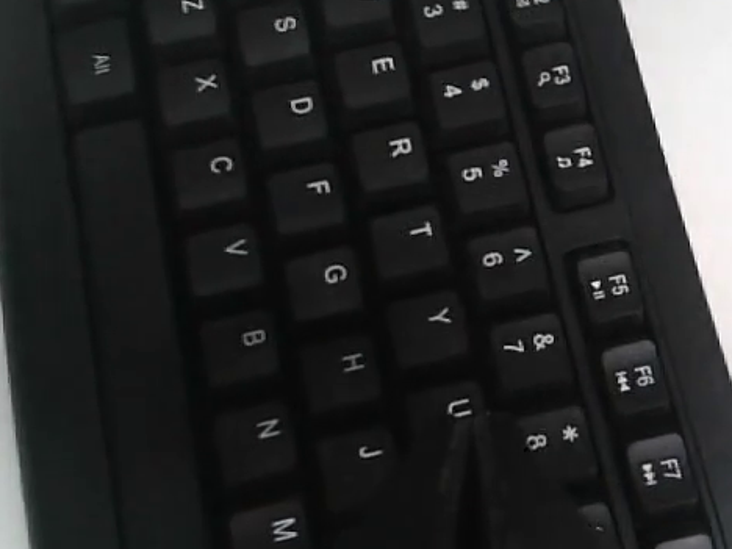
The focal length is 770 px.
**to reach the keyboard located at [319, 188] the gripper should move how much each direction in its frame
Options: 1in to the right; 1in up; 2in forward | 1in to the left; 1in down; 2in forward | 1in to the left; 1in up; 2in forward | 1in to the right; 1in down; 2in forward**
1in to the left; 1in up; 2in forward

